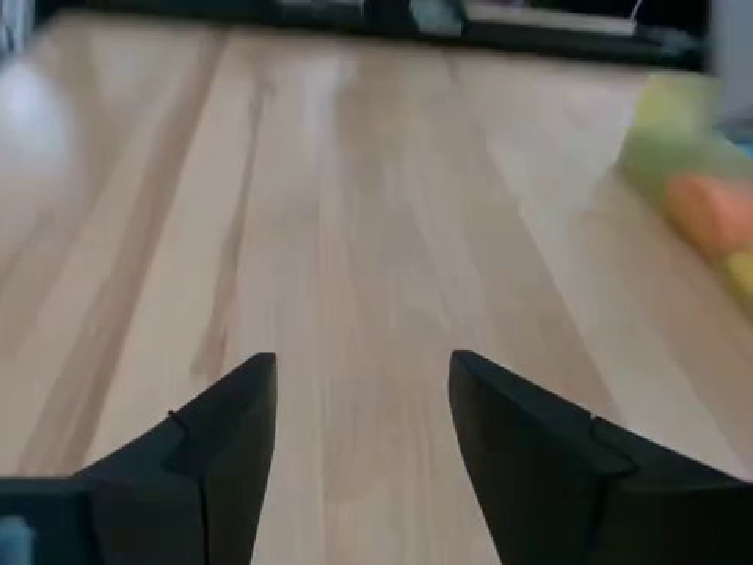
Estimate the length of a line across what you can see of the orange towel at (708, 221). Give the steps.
Actual size: about 4.3 cm
Opposite edges: (696, 246), (728, 182)
Size in pixels = sqrt((728 - 696)^2 + (246 - 182)^2) = 72 px
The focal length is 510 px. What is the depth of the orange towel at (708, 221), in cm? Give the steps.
Distance = focal length * actual size / size in pixels = 510 * 4.3 / 72 = 30.5 cm
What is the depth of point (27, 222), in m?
0.294
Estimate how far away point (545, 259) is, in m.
0.314
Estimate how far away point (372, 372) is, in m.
0.241
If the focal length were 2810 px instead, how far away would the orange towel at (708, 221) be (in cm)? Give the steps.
Distance = focal length * actual size / size in pixels = 2810 * 4.3 / 72 = 167.8 cm
